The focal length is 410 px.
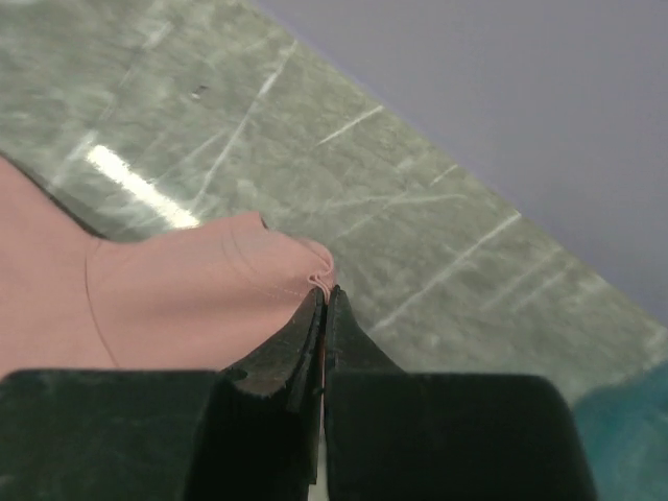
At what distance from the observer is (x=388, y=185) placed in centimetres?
34.3

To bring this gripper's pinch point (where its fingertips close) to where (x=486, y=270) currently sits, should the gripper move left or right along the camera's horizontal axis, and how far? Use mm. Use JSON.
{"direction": "right", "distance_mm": 125}

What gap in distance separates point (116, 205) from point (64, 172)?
0.048 metres

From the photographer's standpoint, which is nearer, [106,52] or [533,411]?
[533,411]

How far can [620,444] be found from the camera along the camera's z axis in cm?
33.4

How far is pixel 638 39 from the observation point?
25.6 cm

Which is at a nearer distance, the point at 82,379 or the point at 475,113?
the point at 82,379

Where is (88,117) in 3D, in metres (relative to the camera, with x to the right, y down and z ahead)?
(-0.202, -0.104, 0.324)

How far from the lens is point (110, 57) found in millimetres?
332

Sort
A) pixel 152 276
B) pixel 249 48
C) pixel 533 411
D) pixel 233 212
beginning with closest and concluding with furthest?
pixel 533 411 → pixel 152 276 → pixel 233 212 → pixel 249 48

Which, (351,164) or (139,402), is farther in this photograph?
(351,164)

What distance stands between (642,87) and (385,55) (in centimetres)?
18.7

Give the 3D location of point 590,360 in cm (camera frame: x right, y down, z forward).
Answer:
(20.7, 9.4, 34.0)

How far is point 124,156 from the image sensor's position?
32.2 centimetres

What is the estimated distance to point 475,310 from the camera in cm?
33.6

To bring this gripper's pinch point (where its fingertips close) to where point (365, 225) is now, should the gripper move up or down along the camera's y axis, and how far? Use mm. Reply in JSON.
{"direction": "up", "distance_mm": 37}

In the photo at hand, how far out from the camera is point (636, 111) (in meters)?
0.281

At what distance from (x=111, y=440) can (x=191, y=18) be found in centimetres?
39.3

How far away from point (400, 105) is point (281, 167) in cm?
11.5

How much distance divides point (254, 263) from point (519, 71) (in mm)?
246

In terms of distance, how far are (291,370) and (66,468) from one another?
51mm

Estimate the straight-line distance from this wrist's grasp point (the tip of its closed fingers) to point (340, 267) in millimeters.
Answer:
179

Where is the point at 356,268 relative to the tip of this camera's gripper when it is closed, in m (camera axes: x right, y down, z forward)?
(0.016, -0.002, 0.181)

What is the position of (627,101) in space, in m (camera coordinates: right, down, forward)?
(0.197, -0.101, 0.280)

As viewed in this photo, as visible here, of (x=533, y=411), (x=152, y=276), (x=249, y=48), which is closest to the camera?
(x=533, y=411)

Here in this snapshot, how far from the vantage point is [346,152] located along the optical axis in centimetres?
34.3

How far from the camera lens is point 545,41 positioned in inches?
11.21
